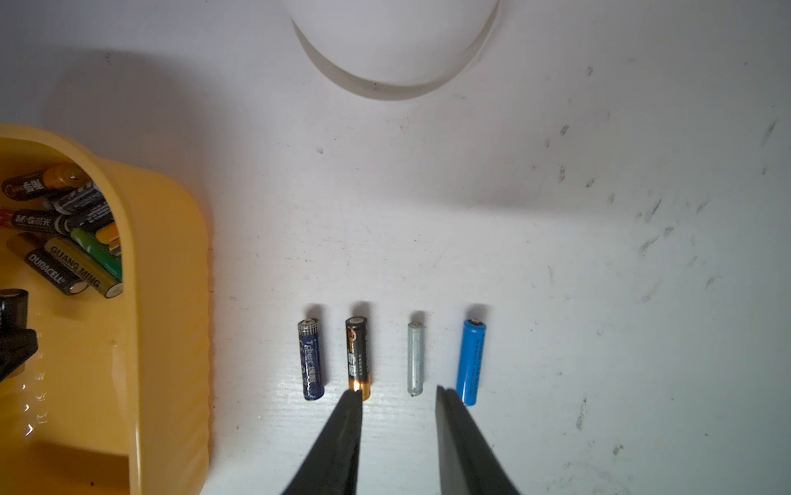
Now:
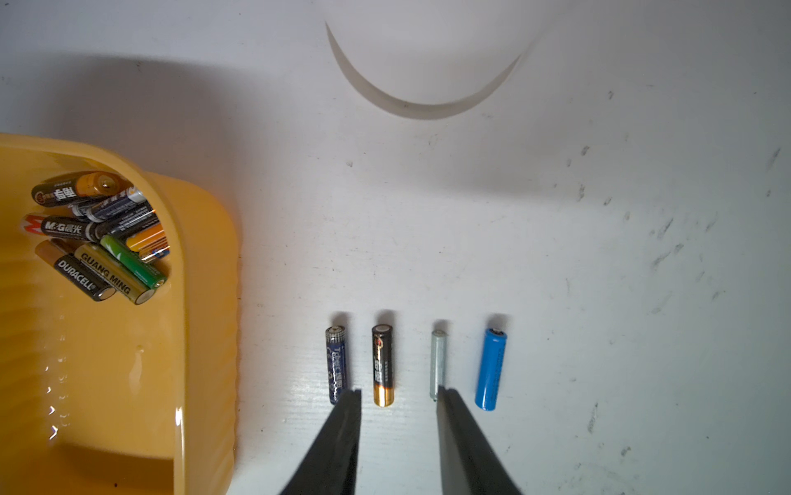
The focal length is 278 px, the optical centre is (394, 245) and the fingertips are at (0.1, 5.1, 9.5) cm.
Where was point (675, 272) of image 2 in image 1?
[665, 257]
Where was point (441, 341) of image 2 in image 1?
[418, 333]
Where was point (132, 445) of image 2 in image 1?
[110, 444]
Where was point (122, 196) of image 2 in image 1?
[88, 187]
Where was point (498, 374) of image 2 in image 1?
[478, 367]
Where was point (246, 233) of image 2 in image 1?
[217, 224]
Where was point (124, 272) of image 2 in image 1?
[94, 264]
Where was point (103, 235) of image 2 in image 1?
[73, 228]
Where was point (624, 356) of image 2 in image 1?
[613, 348]
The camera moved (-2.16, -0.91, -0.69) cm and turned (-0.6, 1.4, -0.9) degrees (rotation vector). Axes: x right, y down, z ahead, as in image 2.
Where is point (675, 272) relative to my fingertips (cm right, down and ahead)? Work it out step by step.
Same point in image 1: (665, 257)
Lens distortion: small
Without the rotation = (665, 257) rotated by (0.6, -1.4, 0.9) degrees = (652, 258)
Shift in x = 652 - 675 = -23 px
Pixels from centre = 652 - 394 = 258 px
Depth = (focal length · move right - pixels from centre · move ahead) / shift = (278 · (-2.16) - 258 · (-0.69)) / (-23) = (-600.48 - (-178.02)) / (-23) = -422.46 / (-23) = 18.4 cm
Right of the camera ≈ 18.7 cm
Down from the camera ≈ 1.6 cm
Offset = (right, down, depth) - fingertips = (18.7, 1.6, 18.4) - (0.1, 5.1, 9.5) = (18.6, -3.5, 8.9) cm
Would the fingertips close on that exact spot? no
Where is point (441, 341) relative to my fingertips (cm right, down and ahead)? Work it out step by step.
Same point in image 1: (418, 333)
Lens distortion: small
Without the rotation = (418, 333) rotated by (0.6, -1.4, 0.9) degrees = (410, 330)
Shift in x = 410 - 441 = -31 px
Pixels from centre = 410 - 394 = 16 px
Depth = (focal length · move right - pixels from centre · move ahead) / shift = (278 · (-2.16) - 16 · (-0.69)) / (-31) = (-600.48 - (-11.04)) / (-31) = -589.44 / (-31) = 19.0 cm
Right of the camera ≈ 3.2 cm
Down from the camera ≈ 6.1 cm
Offset = (right, down, depth) - fingertips = (3.2, 6.1, 19.0) - (0.1, 5.1, 9.5) = (3.1, 1.0, 9.5) cm
Would the fingertips close on that exact spot? no
